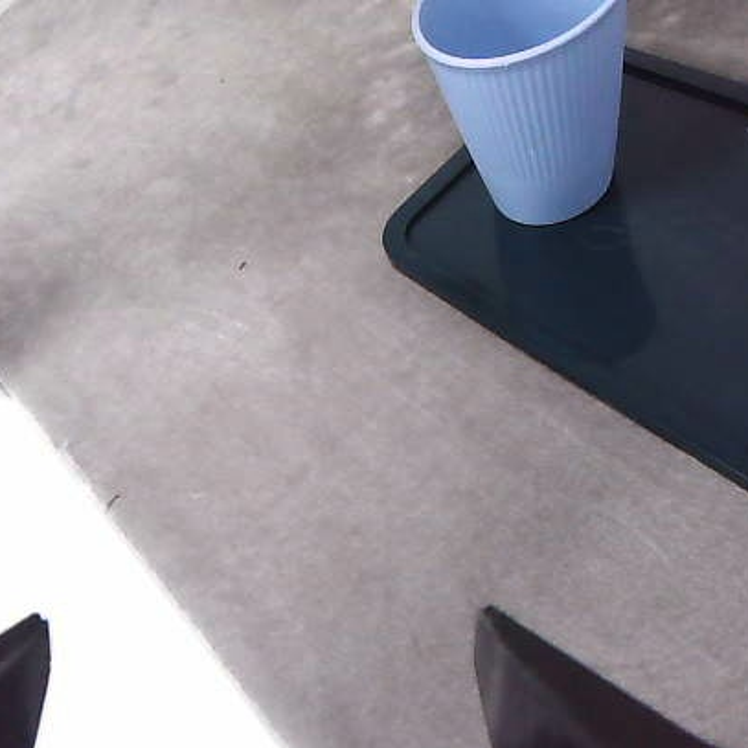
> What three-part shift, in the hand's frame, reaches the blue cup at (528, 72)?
10.1 cm right, then 8.7 cm up, then 23.8 cm forward.
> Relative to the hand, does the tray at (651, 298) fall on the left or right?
Right.
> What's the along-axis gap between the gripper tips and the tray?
25.2 cm.
